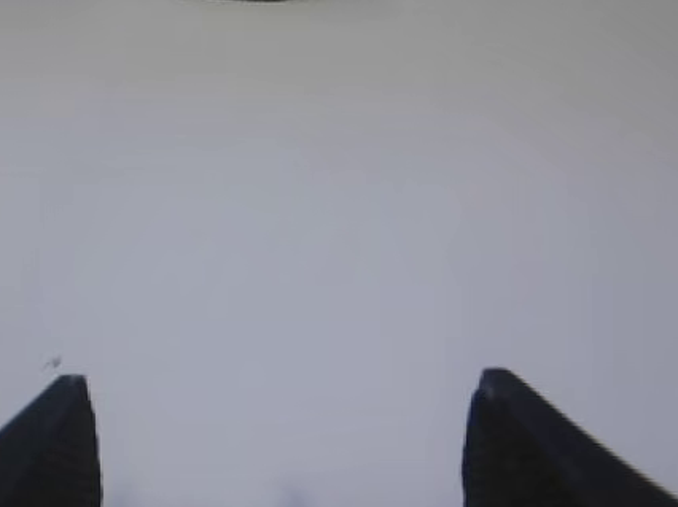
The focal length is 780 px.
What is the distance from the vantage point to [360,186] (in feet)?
1.44

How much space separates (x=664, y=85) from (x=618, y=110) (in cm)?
4.3

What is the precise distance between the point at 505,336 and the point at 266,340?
116 millimetres

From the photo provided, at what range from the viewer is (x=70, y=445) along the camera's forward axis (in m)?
0.10

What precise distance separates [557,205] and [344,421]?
0.587 feet

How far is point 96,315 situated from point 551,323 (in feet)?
0.73

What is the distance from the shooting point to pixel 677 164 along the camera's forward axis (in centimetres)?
46.8

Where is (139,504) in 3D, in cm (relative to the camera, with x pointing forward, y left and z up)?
(32.5, 8.3, -10.5)

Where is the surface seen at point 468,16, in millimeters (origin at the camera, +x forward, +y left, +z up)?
(537, -88, 162)

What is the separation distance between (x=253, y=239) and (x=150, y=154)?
8.5cm

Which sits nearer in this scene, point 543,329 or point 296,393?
point 296,393

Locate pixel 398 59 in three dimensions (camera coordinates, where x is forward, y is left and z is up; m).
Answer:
(0.505, -0.038, 0.126)

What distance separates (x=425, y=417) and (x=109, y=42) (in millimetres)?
313

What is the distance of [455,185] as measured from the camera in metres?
0.45

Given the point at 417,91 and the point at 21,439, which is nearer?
the point at 21,439

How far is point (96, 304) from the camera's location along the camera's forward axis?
1.244ft

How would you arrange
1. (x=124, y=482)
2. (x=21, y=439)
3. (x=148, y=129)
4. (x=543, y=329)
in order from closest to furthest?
(x=21, y=439) < (x=124, y=482) < (x=543, y=329) < (x=148, y=129)

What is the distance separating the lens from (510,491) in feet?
0.34

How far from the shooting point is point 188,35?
50.5cm

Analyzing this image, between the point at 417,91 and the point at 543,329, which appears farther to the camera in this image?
the point at 417,91

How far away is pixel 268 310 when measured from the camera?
386mm

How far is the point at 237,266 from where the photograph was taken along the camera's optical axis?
1.311 ft

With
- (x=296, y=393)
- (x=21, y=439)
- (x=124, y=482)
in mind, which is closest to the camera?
(x=21, y=439)
